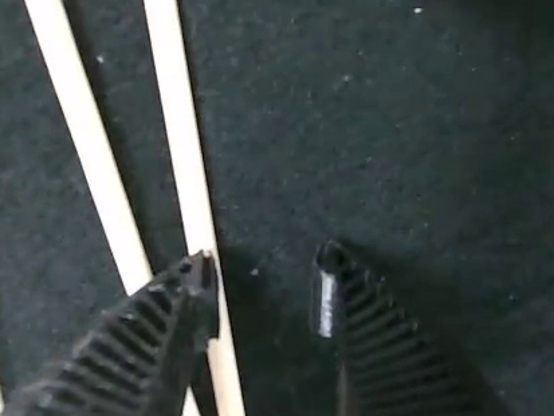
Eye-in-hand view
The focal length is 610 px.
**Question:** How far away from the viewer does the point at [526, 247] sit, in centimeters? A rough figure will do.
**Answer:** Roughly 13cm.

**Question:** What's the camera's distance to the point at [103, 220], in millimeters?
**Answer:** Roughly 119mm.

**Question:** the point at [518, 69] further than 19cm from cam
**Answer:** Nope.

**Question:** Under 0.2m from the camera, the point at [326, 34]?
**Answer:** Yep.

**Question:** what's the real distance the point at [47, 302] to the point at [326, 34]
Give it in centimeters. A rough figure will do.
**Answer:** Roughly 8cm.

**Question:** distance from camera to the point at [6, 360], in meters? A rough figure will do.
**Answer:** Roughly 0.13m.

